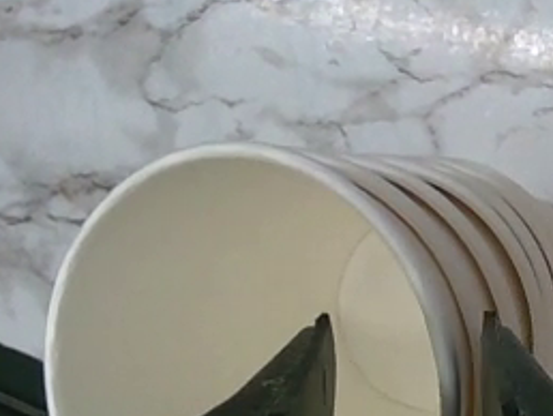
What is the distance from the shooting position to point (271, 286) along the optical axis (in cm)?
22.6

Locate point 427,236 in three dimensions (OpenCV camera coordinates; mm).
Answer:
(28, 5, 152)

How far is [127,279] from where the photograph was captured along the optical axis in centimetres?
18.5

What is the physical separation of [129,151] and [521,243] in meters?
0.275

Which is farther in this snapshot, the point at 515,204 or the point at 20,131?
the point at 20,131

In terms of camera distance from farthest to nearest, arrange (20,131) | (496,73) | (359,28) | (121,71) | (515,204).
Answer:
(20,131) → (121,71) → (359,28) → (496,73) → (515,204)

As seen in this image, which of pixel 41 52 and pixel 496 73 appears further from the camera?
pixel 41 52

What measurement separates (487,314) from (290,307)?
0.087 m

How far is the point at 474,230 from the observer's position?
6.91 inches

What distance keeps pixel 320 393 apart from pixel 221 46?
0.307 m

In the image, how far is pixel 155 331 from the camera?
7.68 inches

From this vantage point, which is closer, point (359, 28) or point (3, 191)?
point (359, 28)

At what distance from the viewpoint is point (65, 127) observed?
46.1cm

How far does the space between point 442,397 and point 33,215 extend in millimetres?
371

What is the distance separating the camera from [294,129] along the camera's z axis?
395 millimetres

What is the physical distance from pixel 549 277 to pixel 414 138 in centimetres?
15.5

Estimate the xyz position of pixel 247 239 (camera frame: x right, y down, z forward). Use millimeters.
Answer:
(-6, 7, 206)

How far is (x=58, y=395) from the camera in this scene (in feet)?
0.588

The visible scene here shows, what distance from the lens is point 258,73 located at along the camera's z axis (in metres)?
0.403

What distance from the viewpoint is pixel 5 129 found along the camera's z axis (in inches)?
18.96

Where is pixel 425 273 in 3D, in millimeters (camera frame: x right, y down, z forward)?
(25, 11, 140)

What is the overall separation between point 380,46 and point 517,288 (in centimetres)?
20.9

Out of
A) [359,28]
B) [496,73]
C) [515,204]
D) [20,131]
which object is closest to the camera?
[515,204]
